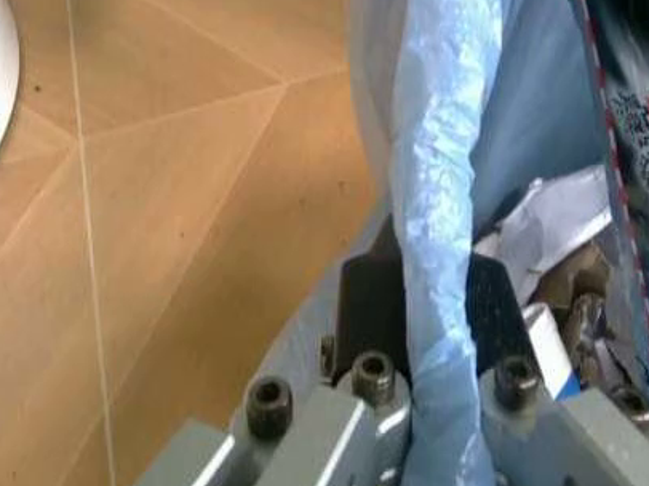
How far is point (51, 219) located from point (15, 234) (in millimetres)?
30

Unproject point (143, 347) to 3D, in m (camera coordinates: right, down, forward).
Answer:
(-0.149, 0.065, 0.443)

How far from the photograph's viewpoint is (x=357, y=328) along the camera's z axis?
108mm

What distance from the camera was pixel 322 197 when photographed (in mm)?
495

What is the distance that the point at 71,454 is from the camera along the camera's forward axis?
413mm

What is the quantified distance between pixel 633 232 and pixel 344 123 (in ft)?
1.376

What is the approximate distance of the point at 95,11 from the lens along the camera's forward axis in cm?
56.4

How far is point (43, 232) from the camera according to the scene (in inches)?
18.74

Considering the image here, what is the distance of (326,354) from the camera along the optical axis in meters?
0.109

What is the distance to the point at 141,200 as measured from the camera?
0.489 metres

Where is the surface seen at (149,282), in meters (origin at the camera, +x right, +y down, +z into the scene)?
(-0.150, 0.026, 0.462)

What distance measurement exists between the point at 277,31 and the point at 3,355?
341 millimetres

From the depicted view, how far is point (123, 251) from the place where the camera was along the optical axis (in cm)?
47.1

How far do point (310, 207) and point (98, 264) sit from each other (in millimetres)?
189

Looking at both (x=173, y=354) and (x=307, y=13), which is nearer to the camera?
(x=173, y=354)

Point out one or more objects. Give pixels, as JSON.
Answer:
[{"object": "light-blue bag", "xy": [438, 290]}]

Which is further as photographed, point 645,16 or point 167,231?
point 167,231

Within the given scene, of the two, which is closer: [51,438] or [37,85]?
[51,438]
